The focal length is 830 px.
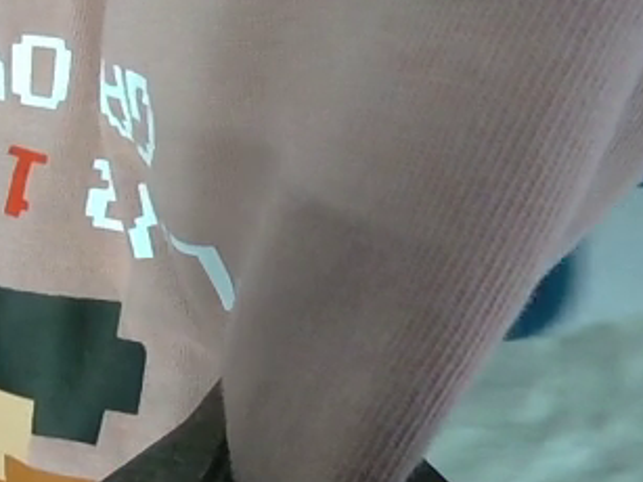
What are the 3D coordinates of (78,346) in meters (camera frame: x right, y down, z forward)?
(-0.053, 0.023, 0.178)

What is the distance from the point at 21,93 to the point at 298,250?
4.24 inches

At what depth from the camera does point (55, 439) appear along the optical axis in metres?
0.183

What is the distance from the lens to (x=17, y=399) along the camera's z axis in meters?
0.186

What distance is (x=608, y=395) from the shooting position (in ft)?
0.994

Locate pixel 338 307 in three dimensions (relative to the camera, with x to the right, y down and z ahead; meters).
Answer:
(0.002, 0.007, 0.089)

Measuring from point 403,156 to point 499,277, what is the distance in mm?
16

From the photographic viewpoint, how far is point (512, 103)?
8.0cm

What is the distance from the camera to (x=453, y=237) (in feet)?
0.272

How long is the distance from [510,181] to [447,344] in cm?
1.8

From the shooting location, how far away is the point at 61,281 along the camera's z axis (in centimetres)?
17.8

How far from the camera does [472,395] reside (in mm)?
286

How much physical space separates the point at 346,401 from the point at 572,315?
0.678ft

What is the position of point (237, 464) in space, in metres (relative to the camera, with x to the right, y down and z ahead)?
(-0.009, 0.025, 0.091)

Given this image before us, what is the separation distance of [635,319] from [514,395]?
0.051 meters

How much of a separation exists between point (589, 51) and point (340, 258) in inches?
1.28

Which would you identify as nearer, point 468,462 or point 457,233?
point 457,233

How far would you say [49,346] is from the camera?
181mm

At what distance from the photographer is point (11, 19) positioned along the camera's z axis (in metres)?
0.173
